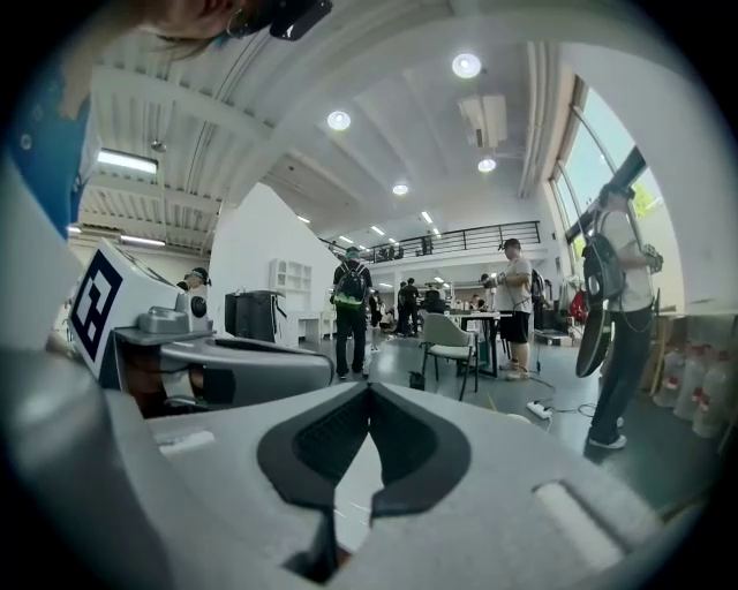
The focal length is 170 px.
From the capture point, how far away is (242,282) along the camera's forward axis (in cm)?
284.2

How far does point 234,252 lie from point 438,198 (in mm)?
6788

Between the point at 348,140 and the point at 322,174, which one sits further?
the point at 322,174

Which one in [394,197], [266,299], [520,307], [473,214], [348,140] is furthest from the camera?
[394,197]

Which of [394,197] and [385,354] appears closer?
[385,354]

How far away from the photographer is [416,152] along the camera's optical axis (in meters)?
4.41

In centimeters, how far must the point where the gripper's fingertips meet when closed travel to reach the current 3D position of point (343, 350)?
212.0

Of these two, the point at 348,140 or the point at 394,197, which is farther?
the point at 394,197

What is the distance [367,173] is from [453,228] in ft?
12.24

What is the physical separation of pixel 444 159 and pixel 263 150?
564.4cm

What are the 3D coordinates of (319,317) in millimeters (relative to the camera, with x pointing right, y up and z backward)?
(-1237, -512, -4150)

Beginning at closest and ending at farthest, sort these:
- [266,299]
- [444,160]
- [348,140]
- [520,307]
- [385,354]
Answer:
[520,307] → [266,299] → [385,354] → [348,140] → [444,160]

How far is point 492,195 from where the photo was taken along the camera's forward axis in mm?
4901

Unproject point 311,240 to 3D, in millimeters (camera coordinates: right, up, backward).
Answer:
(-1626, 1574, -4566)

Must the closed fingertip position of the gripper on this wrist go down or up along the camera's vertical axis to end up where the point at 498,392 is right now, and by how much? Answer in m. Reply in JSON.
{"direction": "down", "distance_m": 0.896}

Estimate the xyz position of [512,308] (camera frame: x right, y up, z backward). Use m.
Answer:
(1.677, -0.136, -1.712)

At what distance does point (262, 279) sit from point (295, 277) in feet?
2.65

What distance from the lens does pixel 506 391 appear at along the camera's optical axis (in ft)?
4.43

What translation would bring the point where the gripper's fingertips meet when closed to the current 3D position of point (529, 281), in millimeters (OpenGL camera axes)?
(1798, 222, -1434)

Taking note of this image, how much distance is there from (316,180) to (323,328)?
5403 millimetres

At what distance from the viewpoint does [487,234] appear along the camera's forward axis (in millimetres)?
5131

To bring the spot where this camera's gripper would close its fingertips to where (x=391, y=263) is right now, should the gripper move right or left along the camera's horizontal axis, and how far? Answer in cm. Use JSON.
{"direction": "right", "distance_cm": 80.3}

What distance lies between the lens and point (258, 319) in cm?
213.5

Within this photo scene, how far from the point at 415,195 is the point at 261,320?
698.9 cm

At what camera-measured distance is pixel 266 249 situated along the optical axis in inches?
132.50

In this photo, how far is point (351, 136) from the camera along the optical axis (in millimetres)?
3874

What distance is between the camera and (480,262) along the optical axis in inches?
204.71
